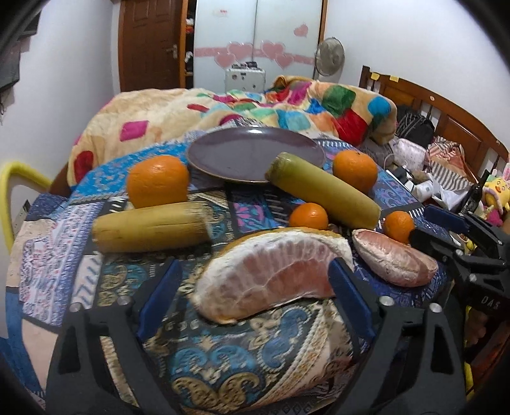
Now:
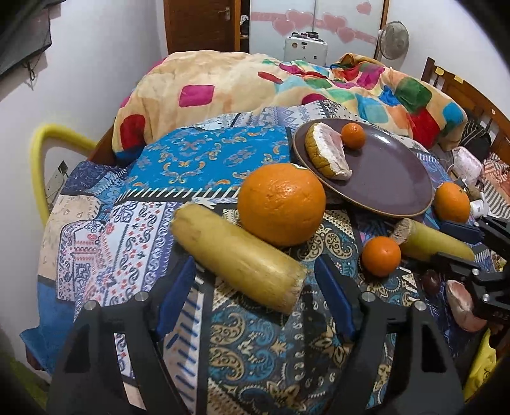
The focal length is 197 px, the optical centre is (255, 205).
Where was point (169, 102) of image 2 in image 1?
[112, 138]
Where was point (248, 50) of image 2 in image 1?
[192, 85]
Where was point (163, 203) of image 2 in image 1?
[91, 204]
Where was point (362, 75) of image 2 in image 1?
[292, 93]
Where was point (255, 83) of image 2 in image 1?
[183, 114]
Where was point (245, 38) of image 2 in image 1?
[190, 75]
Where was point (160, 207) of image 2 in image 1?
[88, 206]
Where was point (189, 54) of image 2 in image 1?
[132, 93]
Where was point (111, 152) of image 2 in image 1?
[66, 186]
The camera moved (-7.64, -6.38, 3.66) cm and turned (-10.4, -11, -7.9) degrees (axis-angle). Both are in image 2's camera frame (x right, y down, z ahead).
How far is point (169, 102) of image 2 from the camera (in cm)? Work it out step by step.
In image 1: (112, 138)
Lens distortion: too large to triangulate
Depth by eye ≈ 44.4 cm
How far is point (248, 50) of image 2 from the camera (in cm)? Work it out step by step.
In image 1: (192, 85)
Lens distortion: too large to triangulate
Depth by eye ≈ 149.1 cm
